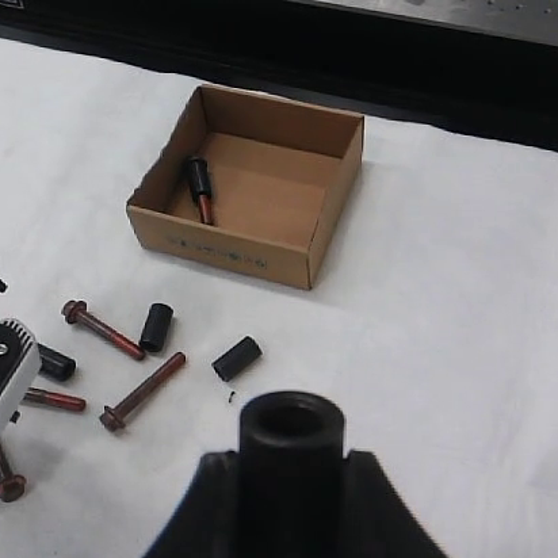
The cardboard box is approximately fifteen centimetres in width.
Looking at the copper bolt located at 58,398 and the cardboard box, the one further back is the cardboard box.
